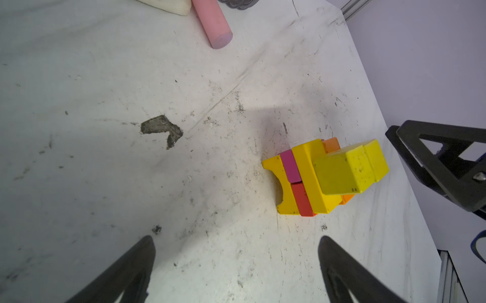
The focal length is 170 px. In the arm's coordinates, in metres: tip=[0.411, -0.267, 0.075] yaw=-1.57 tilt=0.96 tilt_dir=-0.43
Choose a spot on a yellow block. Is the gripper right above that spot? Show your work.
Yellow block: pixel (272, 164)
Spot straight below the gripper: (200, 239)
Error right in the image ≈ 0.067 m
Error up in the image ≈ 0.065 m
Image right, in the arm's axes = (cos(yaw), sin(yaw)) = (cos(-1.57), sin(-1.57)) = (0.001, -1.000)
Image up, in the arm's axes = (-sin(yaw), cos(yaw)) = (1.000, 0.001)
Move = error right * image right + error up * image up = 0.067 * (0.001, -1.000) + 0.065 * (1.000, 0.001) = (0.065, -0.067) m
Target = tip + move = (0.411, -0.267) + (0.065, -0.067) = (0.476, -0.334) m
Distance to move = sqrt(0.065^2 + (-0.067)^2) = 0.093 m
Lined up (within 0.02 m)? 0.093 >= 0.02, so no
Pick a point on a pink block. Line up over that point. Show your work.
Pink block: pixel (291, 168)
Spot straight below the gripper: (200, 239)
Error right in the image ≈ 0.070 m
Error up in the image ≈ 0.056 m
Image right, in the arm's axes = (cos(yaw), sin(yaw)) = (cos(-1.57), sin(-1.57)) = (0.001, -1.000)
Image up, in the arm's axes = (-sin(yaw), cos(yaw)) = (1.000, 0.001)
Move = error right * image right + error up * image up = 0.070 * (0.001, -1.000) + 0.056 * (1.000, 0.001) = (0.056, -0.070) m
Target = tip + move = (0.411, -0.267) + (0.056, -0.070) = (0.467, -0.337) m
Distance to move = sqrt(0.056^2 + (-0.070)^2) = 0.090 m
Lined up to begin with (within 0.02 m)? 0.090 >= 0.02, so no
